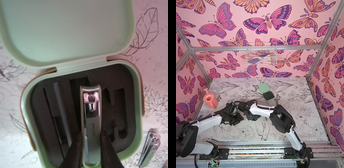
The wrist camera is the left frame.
How much further along its pointing direction must the tool tip go to reach the level of the open mint case @ (138, 101)? Measure in cm.
Answer: Roughly 1.7 cm.
For alignment with the open mint case @ (138, 101), is a rightward move of the end effector required?
Answer: Yes.
Which direction along each gripper axis, and how far, to get the fingertips on the nail clipper @ (91, 110)? Measure in cm.
Answer: Left by 0.0 cm, up by 3.2 cm, back by 0.2 cm.
Would you say the end effector should go up or down, in its camera view, to point directly at the open mint case @ (138, 101)?
Answer: Up.
